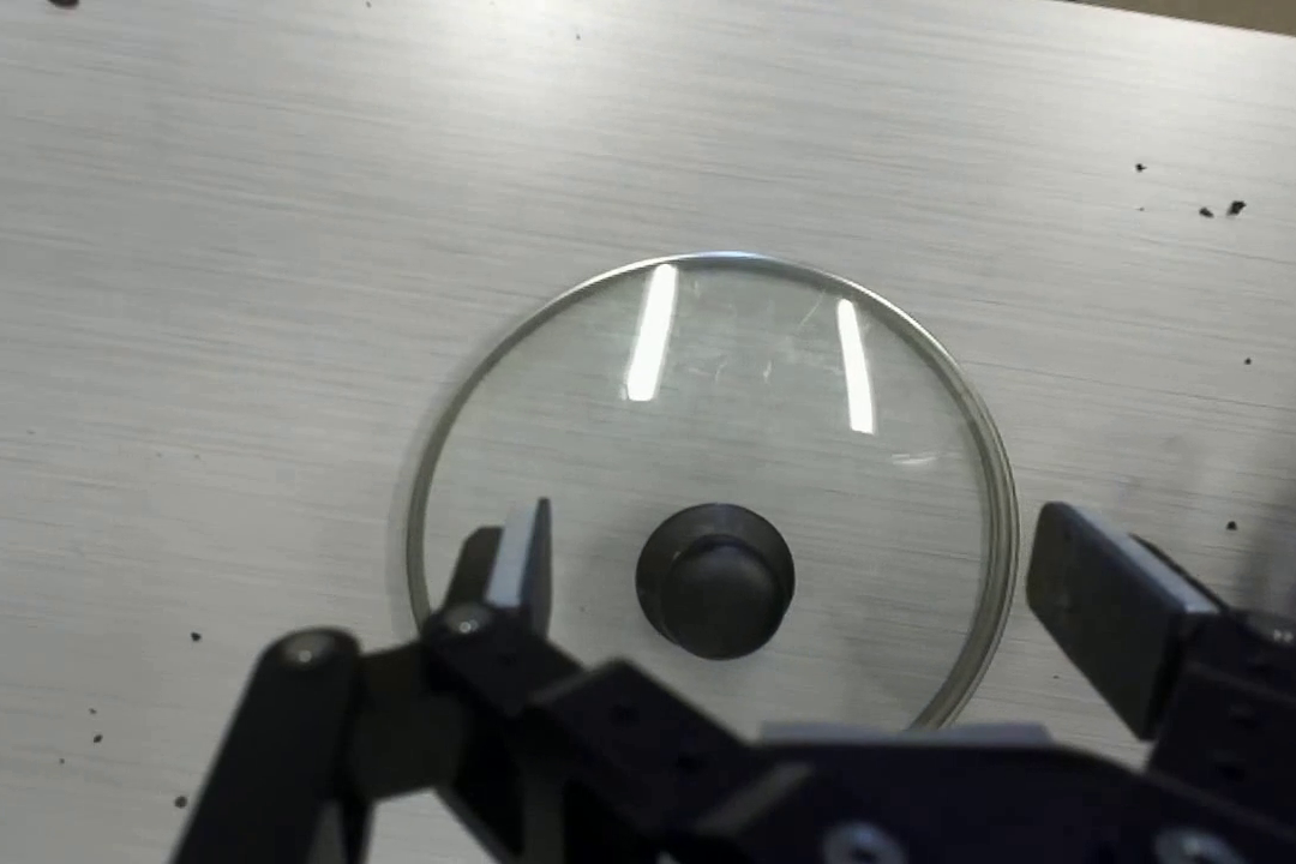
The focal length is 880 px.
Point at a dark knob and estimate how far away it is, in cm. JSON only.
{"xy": [714, 562], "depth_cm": 30.9}
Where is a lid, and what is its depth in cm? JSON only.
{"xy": [742, 421], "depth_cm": 35.8}
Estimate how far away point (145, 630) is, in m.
0.382
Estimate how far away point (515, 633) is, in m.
0.113
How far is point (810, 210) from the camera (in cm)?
34.7
